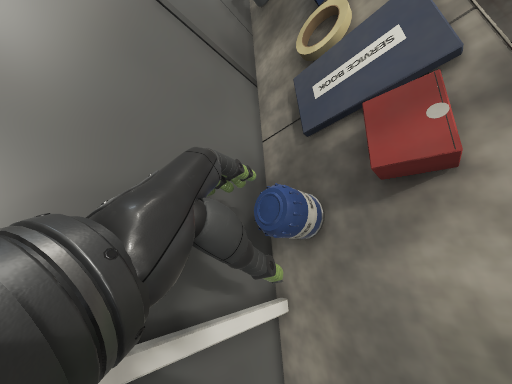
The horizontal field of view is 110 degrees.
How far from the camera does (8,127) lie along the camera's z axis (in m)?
0.152

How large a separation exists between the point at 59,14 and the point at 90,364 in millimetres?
342

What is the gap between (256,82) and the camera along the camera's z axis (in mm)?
487

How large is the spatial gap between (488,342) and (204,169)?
279mm

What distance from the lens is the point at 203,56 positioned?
0.364 m

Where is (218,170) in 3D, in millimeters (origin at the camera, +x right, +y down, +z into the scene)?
(-27, -15, 128)

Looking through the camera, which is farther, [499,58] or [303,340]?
[303,340]

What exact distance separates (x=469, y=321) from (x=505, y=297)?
0.035m

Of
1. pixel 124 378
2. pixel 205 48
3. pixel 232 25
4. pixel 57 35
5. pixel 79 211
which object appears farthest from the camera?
pixel 232 25

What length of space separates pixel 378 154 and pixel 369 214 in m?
0.082

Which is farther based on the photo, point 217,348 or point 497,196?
point 217,348

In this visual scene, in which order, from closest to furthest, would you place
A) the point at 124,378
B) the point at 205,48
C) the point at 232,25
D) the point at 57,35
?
the point at 124,378 < the point at 57,35 < the point at 205,48 < the point at 232,25

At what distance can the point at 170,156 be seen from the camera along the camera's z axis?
0.819 feet

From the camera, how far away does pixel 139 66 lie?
0.256m

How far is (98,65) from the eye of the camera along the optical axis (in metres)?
0.217

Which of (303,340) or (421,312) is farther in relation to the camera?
(303,340)

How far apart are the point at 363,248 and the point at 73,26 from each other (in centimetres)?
44.5

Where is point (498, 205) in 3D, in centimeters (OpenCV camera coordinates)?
(22.6, 1.3, 16.7)

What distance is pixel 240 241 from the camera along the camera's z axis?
111 mm

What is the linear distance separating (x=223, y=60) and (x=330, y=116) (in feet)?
0.955

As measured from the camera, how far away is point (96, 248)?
5.4 cm

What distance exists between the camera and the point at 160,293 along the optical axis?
0.072 m

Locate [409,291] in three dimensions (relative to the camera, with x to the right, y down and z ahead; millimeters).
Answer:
(169, 109, 197)
